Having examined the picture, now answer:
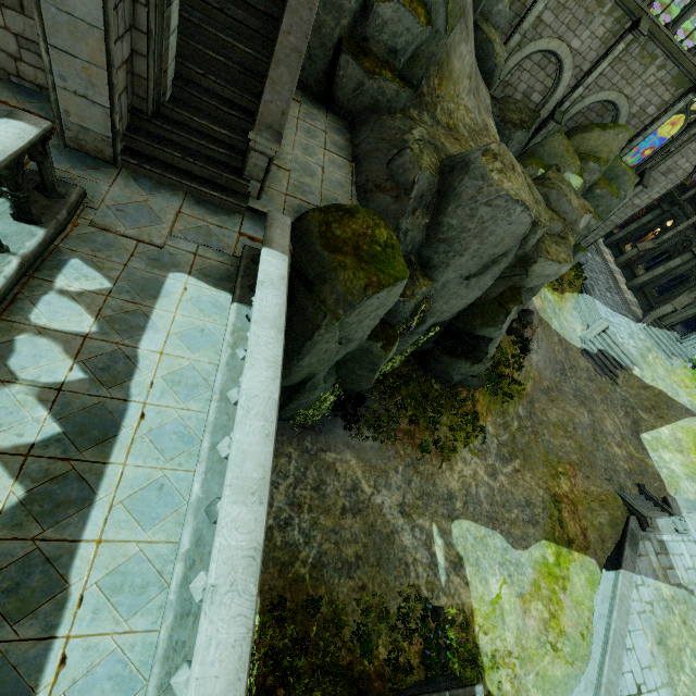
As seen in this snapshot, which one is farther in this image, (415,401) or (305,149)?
(415,401)

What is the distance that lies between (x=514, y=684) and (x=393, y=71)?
18.9 metres

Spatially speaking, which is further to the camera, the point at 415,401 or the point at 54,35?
the point at 415,401

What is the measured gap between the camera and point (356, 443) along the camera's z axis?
12.7 metres

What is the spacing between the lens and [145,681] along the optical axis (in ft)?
10.3

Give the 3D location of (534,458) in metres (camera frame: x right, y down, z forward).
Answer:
(8.94, 5.29, 16.67)

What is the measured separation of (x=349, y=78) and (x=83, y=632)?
39.6 ft

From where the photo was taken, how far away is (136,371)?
14.3 ft

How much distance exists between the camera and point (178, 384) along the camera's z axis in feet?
14.8

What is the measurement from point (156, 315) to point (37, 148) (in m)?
2.40

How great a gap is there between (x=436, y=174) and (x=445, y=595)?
12.8 metres

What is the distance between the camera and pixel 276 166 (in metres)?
7.88

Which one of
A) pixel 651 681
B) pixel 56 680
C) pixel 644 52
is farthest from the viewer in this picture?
pixel 644 52

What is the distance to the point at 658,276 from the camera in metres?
27.7

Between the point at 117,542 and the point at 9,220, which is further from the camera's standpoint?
the point at 9,220

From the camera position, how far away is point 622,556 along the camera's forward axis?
14.4m

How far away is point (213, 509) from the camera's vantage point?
3.66 m

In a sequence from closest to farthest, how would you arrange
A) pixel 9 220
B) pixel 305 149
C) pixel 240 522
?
pixel 240 522 → pixel 9 220 → pixel 305 149

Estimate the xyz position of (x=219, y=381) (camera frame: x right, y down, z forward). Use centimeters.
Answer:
(-165, 43, 447)

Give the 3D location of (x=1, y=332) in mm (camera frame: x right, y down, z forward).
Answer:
(-3902, -178, 3920)

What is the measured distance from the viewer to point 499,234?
8938 millimetres

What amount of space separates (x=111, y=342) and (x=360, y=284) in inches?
163

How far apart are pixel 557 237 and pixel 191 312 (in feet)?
41.2
